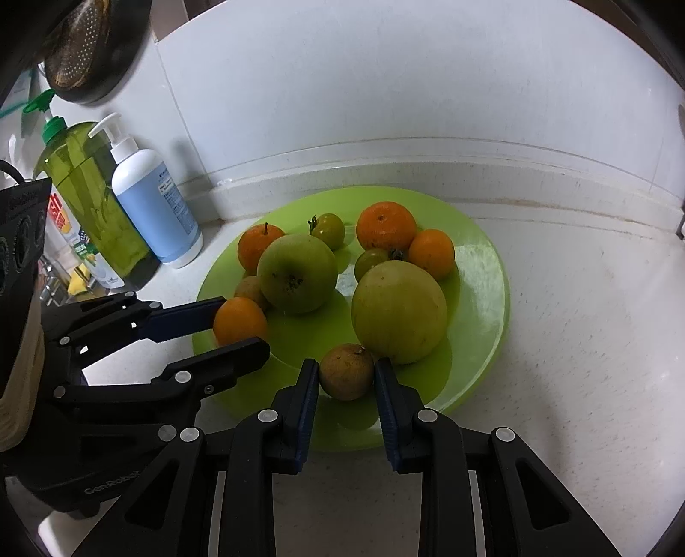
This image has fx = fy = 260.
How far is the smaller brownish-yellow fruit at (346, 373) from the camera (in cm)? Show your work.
True size ≈ 2.6 cm
Edge pixels: (346, 343), (346, 400)
Apparent size = 400 − 343 = 57 px
Distance = focal length × true size / apparent size = 260 × 2.6 / 57 = 11.9 cm
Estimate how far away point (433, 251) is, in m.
0.157
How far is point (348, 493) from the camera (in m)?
0.105
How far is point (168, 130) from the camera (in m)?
0.206
